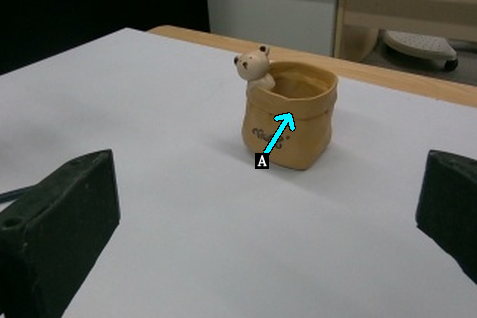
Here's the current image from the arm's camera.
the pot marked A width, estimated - 74 millimeters
